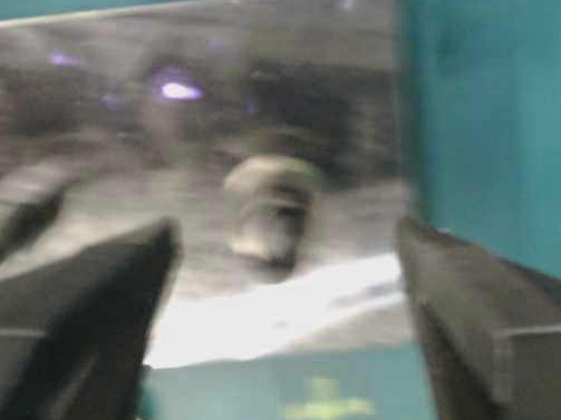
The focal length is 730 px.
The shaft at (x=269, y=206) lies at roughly 6 inches from the camera.
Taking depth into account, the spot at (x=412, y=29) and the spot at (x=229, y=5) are 2 inches apart.
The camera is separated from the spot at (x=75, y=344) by 4 inches.
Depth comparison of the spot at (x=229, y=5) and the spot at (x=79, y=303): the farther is the spot at (x=229, y=5).
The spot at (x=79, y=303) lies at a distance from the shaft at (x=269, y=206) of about 3 inches.
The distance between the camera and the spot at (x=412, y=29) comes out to 8 inches.
